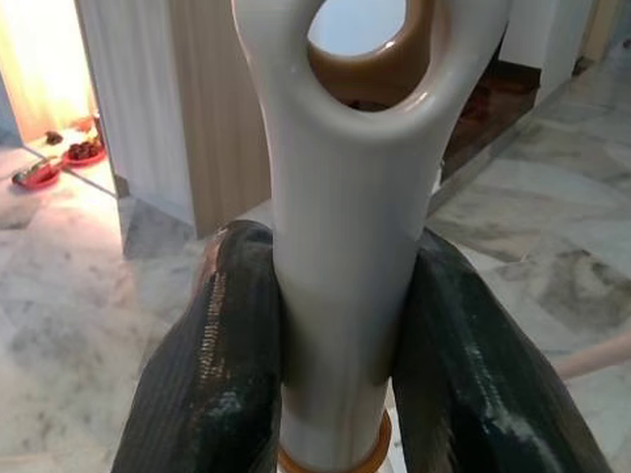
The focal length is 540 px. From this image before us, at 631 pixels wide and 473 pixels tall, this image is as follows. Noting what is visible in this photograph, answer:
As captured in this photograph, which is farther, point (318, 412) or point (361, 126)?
point (318, 412)

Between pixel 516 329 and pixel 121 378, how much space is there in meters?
1.122

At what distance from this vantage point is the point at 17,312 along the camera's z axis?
48.19 inches

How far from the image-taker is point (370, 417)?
96 millimetres

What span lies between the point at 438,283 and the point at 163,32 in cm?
124.1

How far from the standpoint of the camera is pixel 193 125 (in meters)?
1.295

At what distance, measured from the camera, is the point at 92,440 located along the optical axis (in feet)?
3.164

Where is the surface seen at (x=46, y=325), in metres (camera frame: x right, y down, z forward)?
(-0.606, 0.201, 1.190)

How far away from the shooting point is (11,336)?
3.812 ft

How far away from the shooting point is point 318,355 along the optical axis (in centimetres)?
8.3

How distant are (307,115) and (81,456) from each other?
105.2 centimetres

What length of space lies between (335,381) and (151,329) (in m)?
1.176

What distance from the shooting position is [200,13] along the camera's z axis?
117.9 centimetres

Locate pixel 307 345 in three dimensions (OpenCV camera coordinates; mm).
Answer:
(-1, 16, 82)

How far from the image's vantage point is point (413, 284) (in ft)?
0.250

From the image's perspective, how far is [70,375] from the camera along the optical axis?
1.078 m

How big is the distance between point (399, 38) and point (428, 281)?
3.3cm

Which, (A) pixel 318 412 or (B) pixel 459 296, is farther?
(A) pixel 318 412

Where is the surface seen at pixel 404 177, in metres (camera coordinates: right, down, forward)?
(0.011, -0.007, 0.064)
